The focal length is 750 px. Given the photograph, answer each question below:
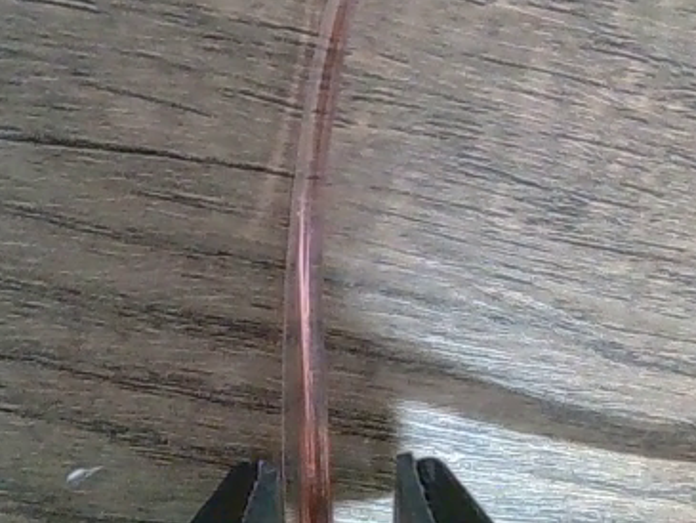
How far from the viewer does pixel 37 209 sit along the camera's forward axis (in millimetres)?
82

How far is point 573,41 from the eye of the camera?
0.302 ft

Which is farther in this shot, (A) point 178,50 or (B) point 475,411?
(B) point 475,411

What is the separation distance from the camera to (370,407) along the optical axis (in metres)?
0.099

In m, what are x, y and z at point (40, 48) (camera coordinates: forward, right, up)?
(0.078, -0.033, 0.023)

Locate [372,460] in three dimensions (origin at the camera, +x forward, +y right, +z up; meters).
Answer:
(0.101, 0.003, -0.026)

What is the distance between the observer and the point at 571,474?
0.359 ft

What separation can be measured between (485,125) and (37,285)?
0.185 feet

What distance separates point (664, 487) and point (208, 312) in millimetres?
75

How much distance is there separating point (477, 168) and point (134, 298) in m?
0.045

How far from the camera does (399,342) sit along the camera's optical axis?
3.82 inches

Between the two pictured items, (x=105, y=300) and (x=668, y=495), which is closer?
(x=105, y=300)

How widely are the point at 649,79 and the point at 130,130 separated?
6.5 centimetres

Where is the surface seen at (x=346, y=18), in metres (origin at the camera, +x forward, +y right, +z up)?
(0.084, 0.000, 0.028)

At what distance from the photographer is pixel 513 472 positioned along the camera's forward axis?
0.107 metres

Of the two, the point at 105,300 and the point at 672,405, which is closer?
the point at 105,300

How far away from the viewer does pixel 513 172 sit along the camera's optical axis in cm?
9.5

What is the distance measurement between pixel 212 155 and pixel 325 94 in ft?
0.049

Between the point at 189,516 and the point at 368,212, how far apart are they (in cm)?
4.5

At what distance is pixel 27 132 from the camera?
7.9 centimetres

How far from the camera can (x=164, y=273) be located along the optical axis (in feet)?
0.286
